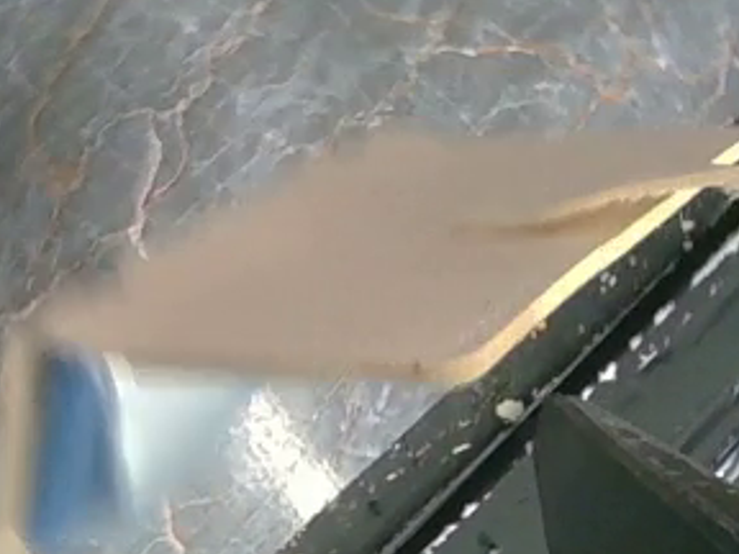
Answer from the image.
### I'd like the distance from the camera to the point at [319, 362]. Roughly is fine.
151 millimeters

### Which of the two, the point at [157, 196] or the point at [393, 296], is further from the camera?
the point at [157, 196]

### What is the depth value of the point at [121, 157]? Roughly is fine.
336 millimeters

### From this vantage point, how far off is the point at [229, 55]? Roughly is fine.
354 millimeters

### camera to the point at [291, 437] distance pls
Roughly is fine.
359 millimeters

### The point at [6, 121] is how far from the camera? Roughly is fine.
320 millimeters

